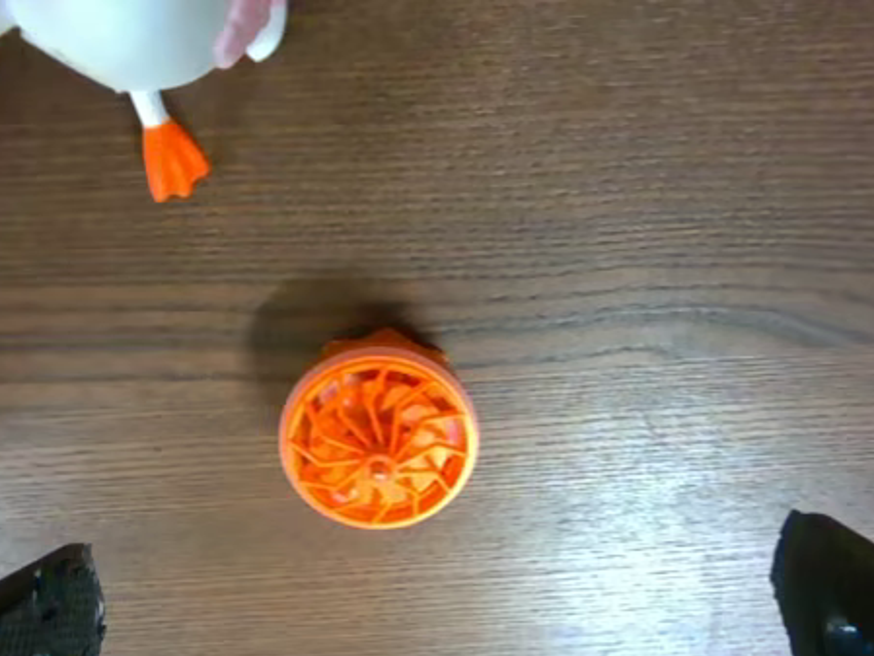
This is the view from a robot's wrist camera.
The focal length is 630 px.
- is the round orange ribbed plastic toy thinner than 20 mm across
Reply YES or NO.
= NO
- At what distance from the camera does the round orange ribbed plastic toy appear? I need it in millimeters. Number only.
= 163
